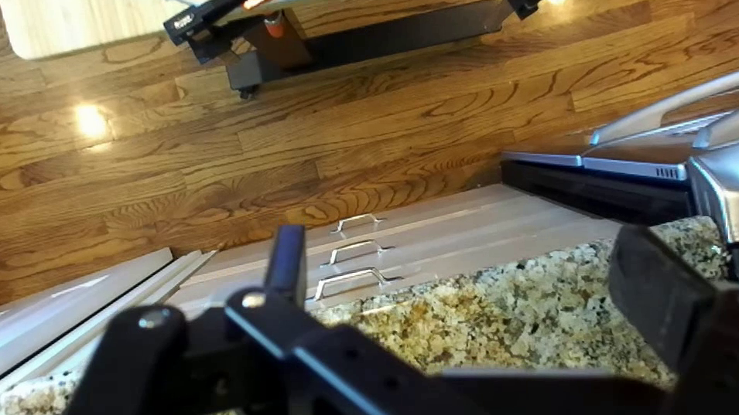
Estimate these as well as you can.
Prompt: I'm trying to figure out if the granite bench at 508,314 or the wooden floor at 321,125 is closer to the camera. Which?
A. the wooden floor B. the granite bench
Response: B.

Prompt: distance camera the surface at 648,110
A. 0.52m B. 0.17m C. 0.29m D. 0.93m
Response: D.

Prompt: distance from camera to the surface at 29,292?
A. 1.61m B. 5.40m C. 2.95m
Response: A.

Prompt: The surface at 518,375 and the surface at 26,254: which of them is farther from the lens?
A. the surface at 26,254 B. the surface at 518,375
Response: A.

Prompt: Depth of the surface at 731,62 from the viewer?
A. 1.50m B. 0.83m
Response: A.

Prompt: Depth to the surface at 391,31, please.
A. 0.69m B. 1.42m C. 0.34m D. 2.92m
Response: B.

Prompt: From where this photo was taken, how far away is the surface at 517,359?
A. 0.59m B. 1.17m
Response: A.

